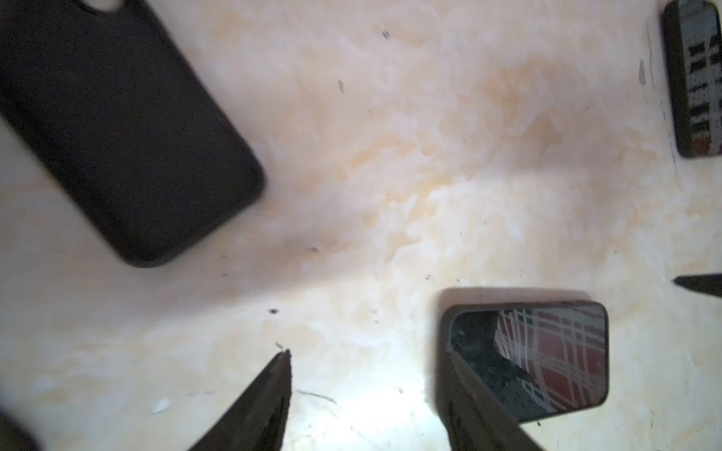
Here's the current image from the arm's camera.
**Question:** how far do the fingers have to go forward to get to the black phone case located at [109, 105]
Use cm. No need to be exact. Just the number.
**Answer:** 7

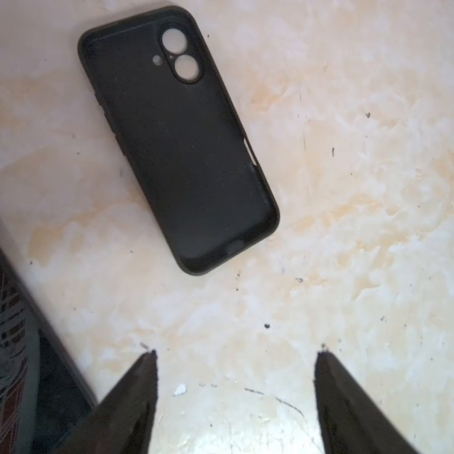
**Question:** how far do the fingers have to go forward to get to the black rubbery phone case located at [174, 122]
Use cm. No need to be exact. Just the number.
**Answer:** 12

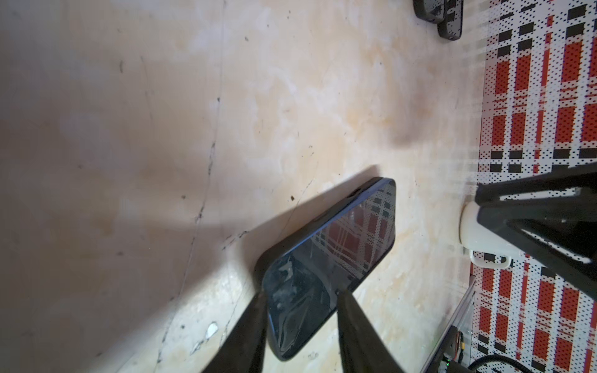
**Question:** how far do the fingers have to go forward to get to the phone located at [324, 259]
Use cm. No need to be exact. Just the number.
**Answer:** 4

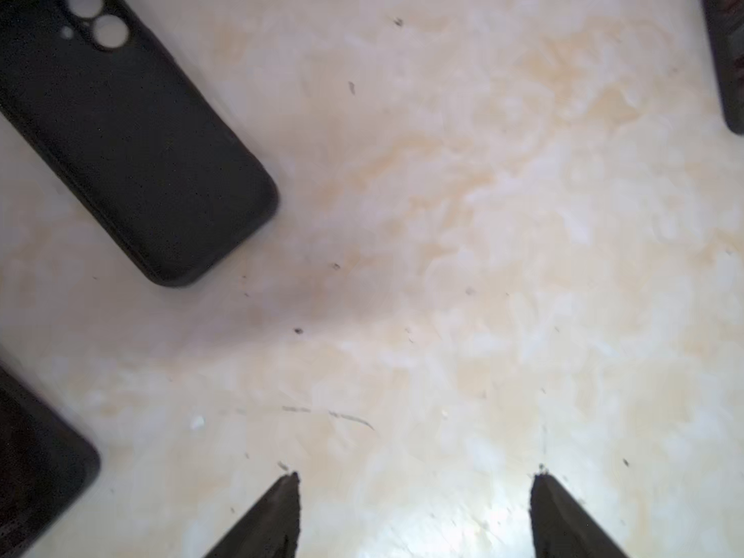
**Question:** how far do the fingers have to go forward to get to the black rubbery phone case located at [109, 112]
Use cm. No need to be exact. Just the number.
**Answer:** 13

